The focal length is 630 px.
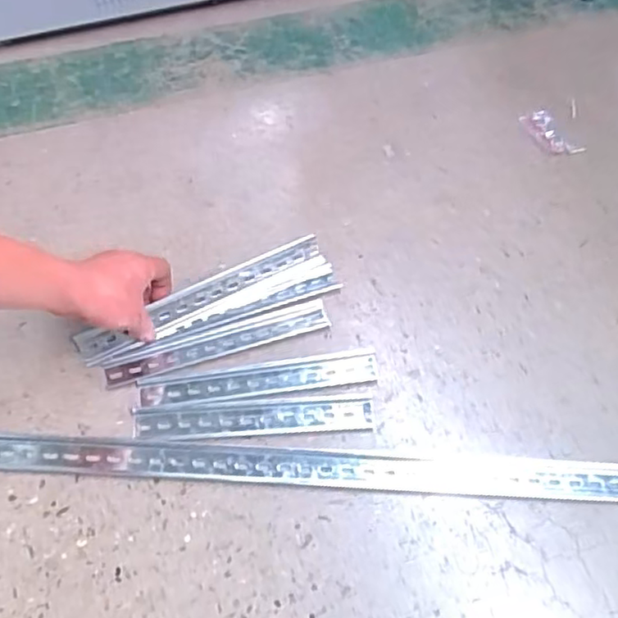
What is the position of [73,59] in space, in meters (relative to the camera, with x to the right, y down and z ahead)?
(-0.332, -0.351, 0.882)

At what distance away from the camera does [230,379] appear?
0.637m

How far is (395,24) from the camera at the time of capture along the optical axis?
965mm

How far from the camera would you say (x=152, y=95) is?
0.858 meters

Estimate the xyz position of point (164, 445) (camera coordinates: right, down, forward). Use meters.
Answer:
(-0.138, 0.130, 0.599)

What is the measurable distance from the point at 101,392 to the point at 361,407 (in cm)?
26.0

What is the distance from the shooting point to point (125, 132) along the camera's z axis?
0.813m

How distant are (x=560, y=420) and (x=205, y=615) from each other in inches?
15.14

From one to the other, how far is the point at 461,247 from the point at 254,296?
250 mm

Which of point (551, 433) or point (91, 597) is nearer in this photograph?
point (91, 597)

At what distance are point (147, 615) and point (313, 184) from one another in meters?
0.513

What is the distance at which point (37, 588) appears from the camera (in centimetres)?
52.8

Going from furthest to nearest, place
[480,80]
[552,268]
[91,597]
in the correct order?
1. [480,80]
2. [552,268]
3. [91,597]

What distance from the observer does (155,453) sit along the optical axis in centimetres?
59.4

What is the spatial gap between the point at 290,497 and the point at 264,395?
4.13 inches

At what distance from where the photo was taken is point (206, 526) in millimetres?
563

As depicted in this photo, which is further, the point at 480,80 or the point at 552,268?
the point at 480,80

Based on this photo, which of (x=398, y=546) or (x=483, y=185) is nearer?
(x=398, y=546)

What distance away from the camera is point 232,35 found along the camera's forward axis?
921 mm

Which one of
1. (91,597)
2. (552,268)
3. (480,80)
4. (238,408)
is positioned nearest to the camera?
(91,597)

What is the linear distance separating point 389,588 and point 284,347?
0.252 metres

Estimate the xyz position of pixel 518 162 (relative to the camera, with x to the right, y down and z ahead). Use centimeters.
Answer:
(27.3, -19.0, 81.6)

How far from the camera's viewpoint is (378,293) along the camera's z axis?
2.310 feet
